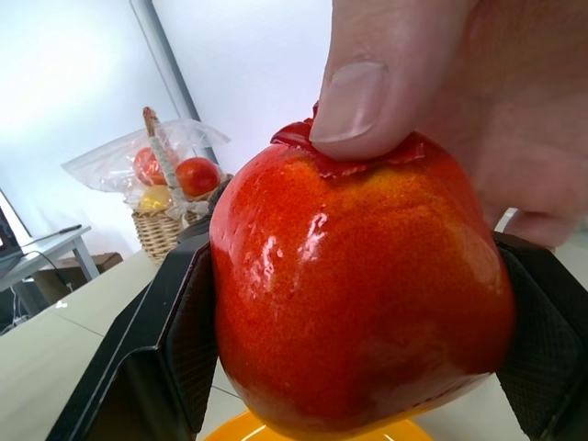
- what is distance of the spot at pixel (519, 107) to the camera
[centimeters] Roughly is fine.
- 10 cm.
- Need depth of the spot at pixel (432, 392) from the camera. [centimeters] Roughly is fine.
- Close to 7 cm.
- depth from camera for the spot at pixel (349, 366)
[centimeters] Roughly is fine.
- 6 cm or so.
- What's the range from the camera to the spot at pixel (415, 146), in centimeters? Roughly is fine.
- It's 7 cm away.
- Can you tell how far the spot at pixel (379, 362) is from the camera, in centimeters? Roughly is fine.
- Roughly 6 cm from the viewpoint.
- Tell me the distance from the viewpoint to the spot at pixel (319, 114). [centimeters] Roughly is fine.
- About 7 cm from the camera.
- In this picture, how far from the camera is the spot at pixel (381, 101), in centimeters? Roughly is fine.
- 7 cm or so.
